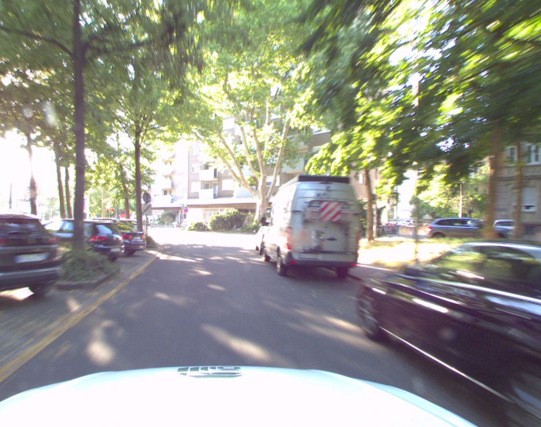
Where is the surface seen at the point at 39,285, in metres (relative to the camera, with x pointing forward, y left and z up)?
(6.21, 4.05, -1.25)

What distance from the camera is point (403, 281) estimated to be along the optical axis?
4704 millimetres

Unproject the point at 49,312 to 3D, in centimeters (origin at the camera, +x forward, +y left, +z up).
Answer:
(593, 368, -162)

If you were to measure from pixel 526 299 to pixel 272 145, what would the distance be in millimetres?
39532

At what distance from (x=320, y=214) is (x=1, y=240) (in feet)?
23.5

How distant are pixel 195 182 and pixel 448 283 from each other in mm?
55579

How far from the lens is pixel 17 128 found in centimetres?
1272

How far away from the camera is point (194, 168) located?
2281 inches

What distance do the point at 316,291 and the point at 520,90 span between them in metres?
5.17

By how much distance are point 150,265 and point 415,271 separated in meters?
10.1

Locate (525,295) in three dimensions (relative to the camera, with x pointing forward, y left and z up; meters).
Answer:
(3.13, -1.76, -0.58)

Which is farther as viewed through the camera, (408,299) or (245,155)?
(245,155)

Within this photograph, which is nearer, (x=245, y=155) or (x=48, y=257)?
(x=48, y=257)

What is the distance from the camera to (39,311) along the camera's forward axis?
230 inches

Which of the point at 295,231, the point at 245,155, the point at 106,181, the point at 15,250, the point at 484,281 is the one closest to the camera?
the point at 484,281

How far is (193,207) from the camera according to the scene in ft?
190

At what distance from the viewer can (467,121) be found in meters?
6.37

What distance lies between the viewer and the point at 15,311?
567 cm

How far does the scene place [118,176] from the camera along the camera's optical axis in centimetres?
3015

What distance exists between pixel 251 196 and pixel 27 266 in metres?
43.9

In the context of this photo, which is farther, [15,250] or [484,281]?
[15,250]

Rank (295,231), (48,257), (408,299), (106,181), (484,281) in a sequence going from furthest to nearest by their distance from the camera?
1. (106,181)
2. (295,231)
3. (48,257)
4. (408,299)
5. (484,281)

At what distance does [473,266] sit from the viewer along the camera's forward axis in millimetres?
3861
